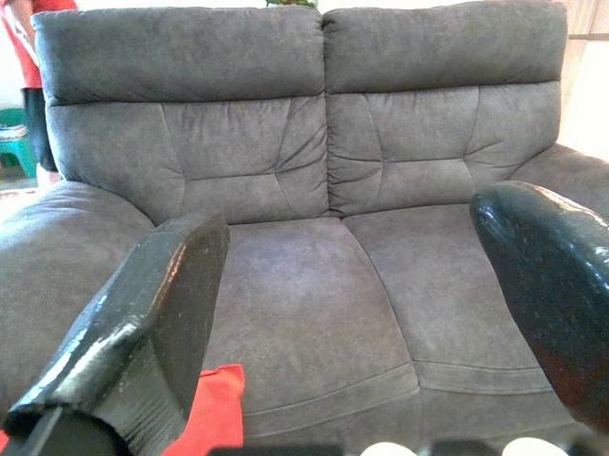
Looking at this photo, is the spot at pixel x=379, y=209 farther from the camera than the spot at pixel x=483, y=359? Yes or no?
yes
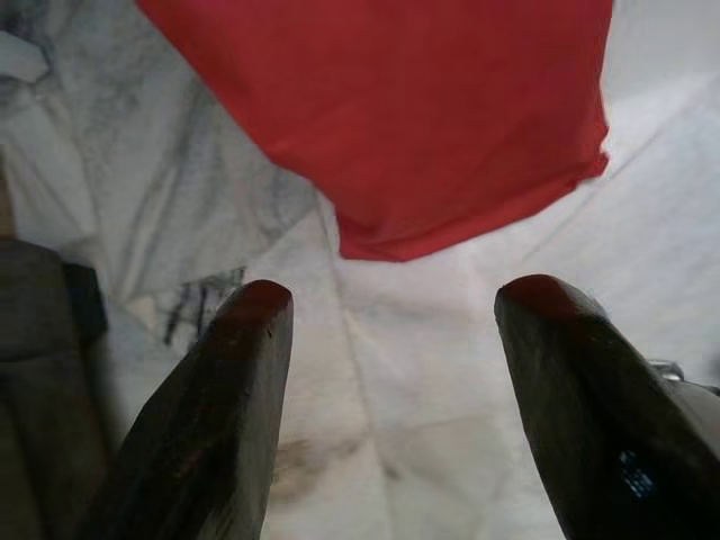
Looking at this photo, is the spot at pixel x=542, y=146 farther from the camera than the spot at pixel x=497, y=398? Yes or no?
no
